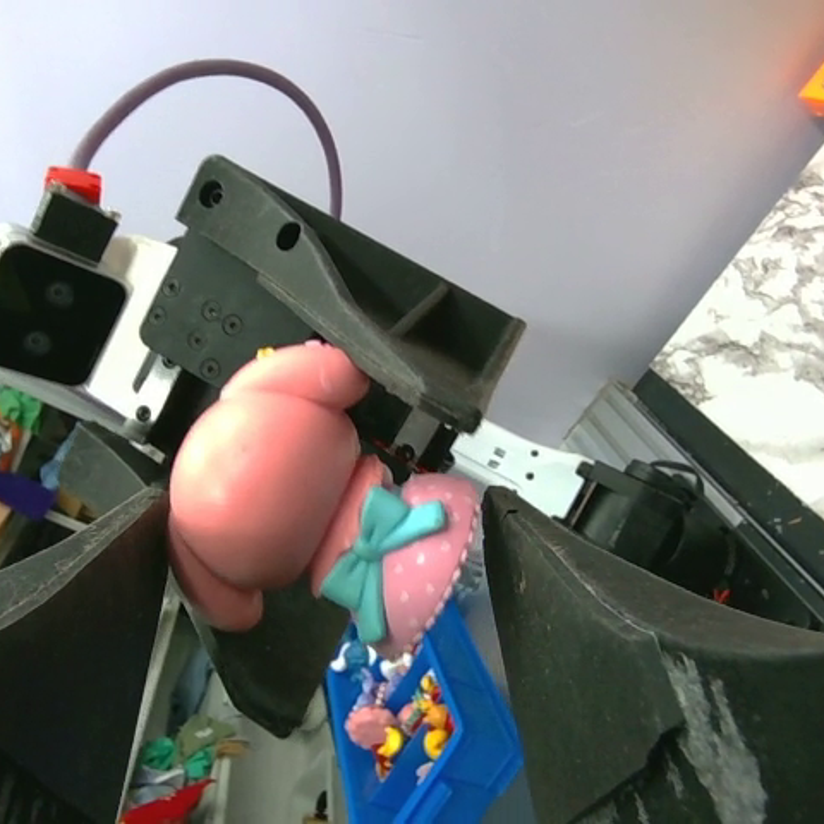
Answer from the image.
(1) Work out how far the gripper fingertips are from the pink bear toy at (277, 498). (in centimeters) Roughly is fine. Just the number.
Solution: 3
